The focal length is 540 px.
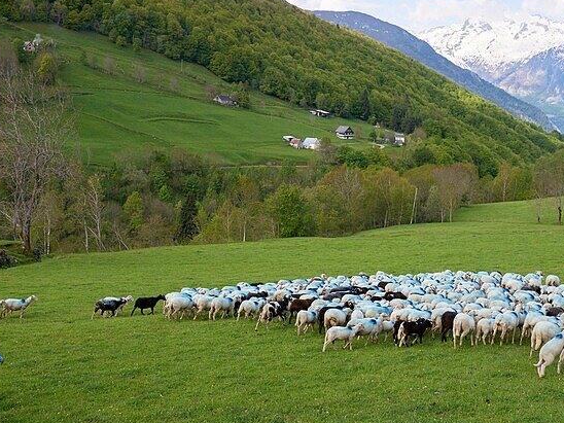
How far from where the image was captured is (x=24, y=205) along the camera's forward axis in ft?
149

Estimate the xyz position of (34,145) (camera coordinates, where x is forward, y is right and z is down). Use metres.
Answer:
(44.92, -19.81, -5.47)

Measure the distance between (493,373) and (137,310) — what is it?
1850 cm

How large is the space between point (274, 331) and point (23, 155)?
32.0 m

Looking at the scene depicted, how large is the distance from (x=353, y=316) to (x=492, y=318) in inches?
204

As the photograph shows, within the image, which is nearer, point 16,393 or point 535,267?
point 16,393

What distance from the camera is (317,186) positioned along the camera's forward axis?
7905 centimetres

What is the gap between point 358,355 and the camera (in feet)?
62.2

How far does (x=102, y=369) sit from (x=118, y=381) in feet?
4.25

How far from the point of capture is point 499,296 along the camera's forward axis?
24.1 m

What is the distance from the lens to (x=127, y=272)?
3898 centimetres

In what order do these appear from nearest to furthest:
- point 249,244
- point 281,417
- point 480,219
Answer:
point 281,417 → point 249,244 → point 480,219

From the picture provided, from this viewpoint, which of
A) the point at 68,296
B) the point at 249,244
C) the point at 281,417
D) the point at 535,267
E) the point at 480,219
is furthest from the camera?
the point at 480,219

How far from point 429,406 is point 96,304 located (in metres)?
18.3

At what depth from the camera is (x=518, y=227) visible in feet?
209

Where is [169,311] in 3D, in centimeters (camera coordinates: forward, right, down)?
(2552, -499, 441)

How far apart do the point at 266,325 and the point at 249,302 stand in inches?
55.0

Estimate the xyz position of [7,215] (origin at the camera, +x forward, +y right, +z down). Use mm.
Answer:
(49368, -23721, 154)

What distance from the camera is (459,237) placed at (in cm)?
5516

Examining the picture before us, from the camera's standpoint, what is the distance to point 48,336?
2163cm

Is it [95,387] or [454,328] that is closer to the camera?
[95,387]

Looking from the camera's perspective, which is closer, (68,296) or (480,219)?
(68,296)

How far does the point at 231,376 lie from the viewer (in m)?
16.8
